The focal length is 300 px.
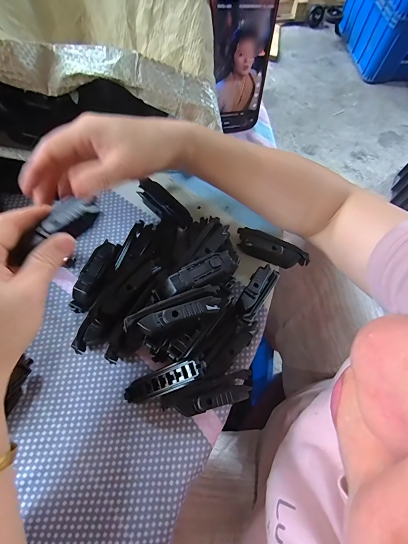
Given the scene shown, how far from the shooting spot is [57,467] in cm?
24.5

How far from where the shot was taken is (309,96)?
172.4 centimetres

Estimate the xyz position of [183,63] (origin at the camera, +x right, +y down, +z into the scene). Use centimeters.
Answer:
(-2.1, -21.4, 30.8)

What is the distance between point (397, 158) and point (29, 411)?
72.98 inches

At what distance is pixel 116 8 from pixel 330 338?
0.475 metres

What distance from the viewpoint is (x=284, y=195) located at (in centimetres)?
31.1

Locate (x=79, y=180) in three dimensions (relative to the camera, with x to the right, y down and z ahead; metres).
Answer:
(-0.088, -0.064, 0.212)

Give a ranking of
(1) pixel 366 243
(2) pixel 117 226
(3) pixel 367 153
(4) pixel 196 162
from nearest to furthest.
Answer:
(4) pixel 196 162, (1) pixel 366 243, (2) pixel 117 226, (3) pixel 367 153

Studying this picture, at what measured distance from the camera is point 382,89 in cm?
181.2

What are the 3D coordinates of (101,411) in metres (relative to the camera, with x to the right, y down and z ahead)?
(-0.090, 0.123, 0.265)

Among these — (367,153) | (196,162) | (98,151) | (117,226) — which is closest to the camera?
(98,151)

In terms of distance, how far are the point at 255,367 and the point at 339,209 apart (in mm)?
673

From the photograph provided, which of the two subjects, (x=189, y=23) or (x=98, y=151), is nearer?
(x=98, y=151)

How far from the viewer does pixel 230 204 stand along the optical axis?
356 mm

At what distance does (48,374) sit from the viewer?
0.274 meters

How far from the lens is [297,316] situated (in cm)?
44.6

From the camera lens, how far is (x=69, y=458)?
0.816ft

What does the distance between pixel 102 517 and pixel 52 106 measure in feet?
1.365

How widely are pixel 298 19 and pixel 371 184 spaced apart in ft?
4.669

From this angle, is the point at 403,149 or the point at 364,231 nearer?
the point at 364,231

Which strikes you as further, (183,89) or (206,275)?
(183,89)

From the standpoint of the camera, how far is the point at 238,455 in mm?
409

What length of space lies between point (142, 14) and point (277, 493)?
1.538 feet
